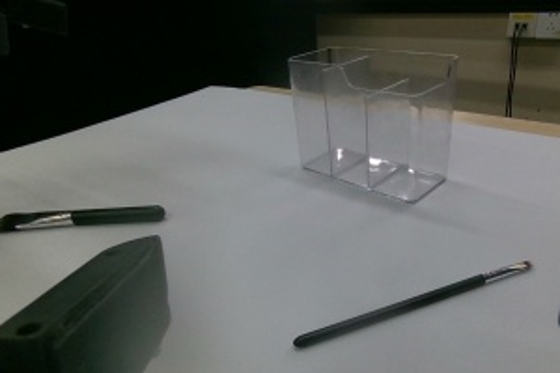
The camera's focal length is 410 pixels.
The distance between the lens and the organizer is 29.1 cm.
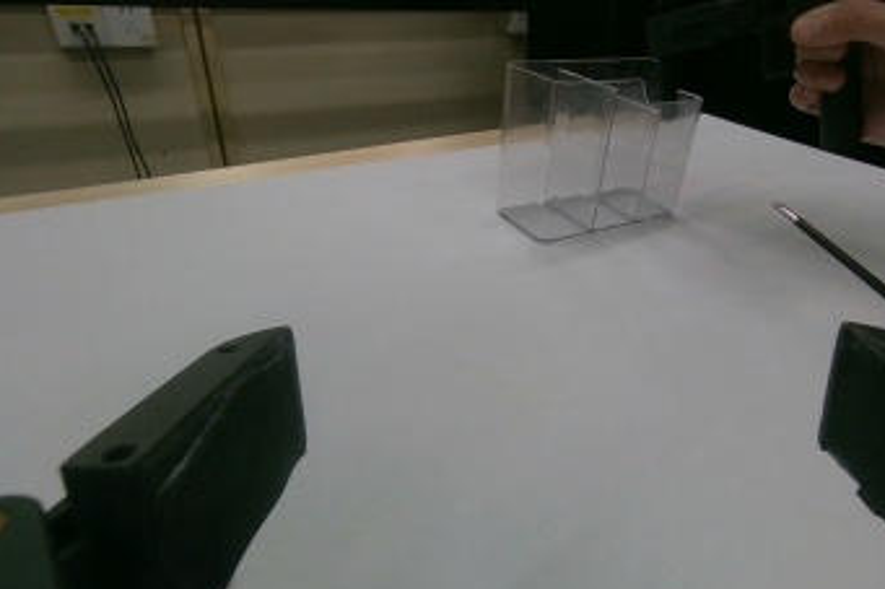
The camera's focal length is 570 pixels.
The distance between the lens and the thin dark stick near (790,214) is 43.7 cm.
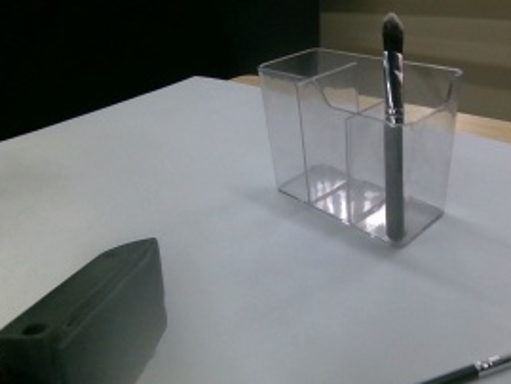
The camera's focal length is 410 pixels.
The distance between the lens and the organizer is 27.9 cm.
